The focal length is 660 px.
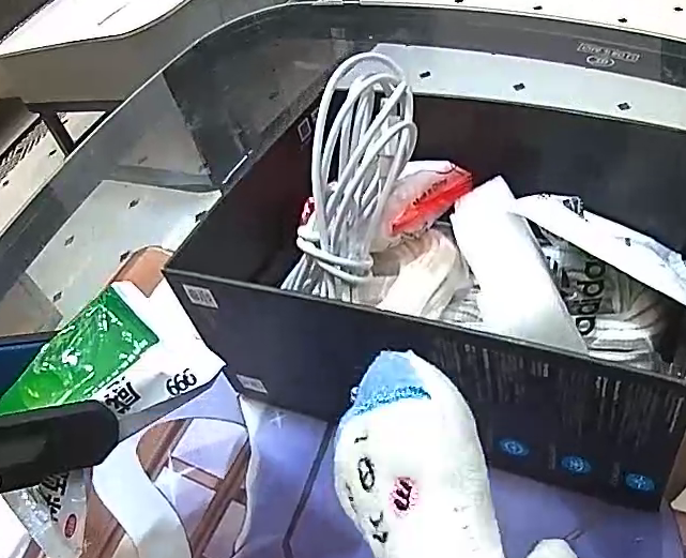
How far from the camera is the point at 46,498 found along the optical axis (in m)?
0.165

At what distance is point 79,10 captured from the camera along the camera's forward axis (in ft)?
3.771

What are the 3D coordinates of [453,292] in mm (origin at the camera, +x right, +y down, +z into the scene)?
(41, 5, 245)

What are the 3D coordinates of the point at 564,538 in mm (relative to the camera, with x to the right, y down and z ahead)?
(73, 86, 197)

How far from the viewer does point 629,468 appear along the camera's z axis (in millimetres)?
180

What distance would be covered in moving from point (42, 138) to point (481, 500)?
182.5 centimetres

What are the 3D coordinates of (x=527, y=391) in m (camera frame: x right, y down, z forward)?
(0.051, 0.031, 0.177)

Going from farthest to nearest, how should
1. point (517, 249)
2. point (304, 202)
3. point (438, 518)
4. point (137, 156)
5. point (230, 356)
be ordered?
point (137, 156) > point (304, 202) > point (230, 356) > point (517, 249) > point (438, 518)

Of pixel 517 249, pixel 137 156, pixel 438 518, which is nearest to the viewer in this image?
pixel 438 518

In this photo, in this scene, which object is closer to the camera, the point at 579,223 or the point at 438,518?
the point at 438,518

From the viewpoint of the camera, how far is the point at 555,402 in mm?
175

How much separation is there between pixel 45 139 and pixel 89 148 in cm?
131.1

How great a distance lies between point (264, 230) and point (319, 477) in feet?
0.331

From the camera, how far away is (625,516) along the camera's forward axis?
0.641ft

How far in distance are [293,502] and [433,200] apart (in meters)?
0.128

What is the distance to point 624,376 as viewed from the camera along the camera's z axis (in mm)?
153

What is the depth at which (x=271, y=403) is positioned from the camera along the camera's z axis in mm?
266

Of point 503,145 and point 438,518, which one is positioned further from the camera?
point 503,145

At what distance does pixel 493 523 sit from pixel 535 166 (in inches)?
7.59

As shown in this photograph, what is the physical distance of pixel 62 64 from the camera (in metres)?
1.092

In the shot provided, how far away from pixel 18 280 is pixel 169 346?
0.335 metres

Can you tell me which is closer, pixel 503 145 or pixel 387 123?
pixel 387 123

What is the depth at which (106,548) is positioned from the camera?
0.810ft
